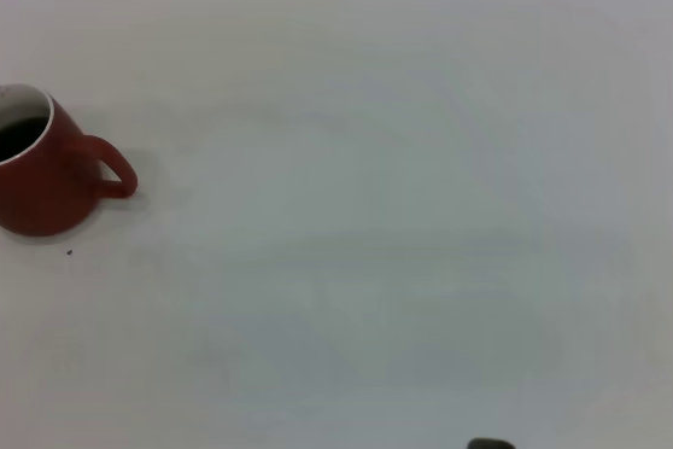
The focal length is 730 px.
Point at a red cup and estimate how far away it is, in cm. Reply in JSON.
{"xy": [31, 174], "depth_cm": 51.9}
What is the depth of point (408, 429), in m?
0.487
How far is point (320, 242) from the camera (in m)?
0.564
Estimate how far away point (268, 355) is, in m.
0.519
